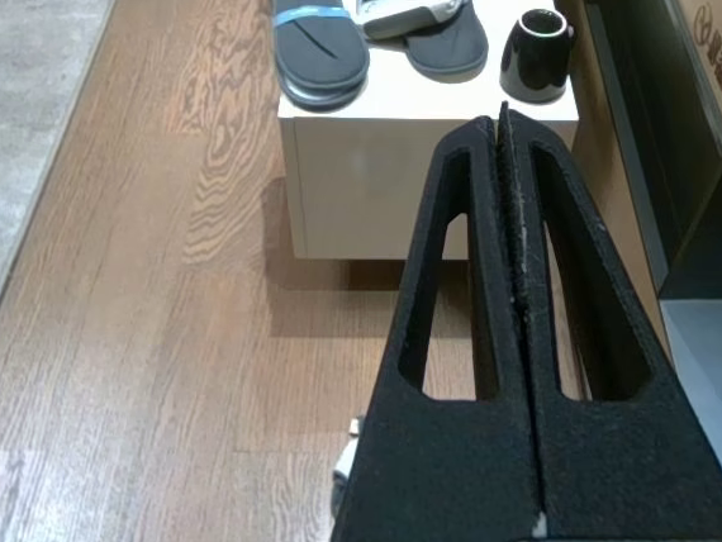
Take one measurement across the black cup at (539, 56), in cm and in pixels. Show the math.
Actual size ≈ 8.2 cm
Opposite edges: (504, 50), (568, 61)
Apparent size = √((568 - 504)² + (61 - 50)²) = 65 px
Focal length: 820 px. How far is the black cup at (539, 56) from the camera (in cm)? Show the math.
Distance = focal length · actual size / apparent size = 820 · 8.2 / 65 = 103.4 cm
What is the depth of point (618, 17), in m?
1.20
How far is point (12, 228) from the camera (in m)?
1.36
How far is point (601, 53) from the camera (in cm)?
116.1
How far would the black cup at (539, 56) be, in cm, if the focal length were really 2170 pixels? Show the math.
Distance = focal length · actual size / apparent size = 2170 · 8.2 / 65 = 273.8 cm
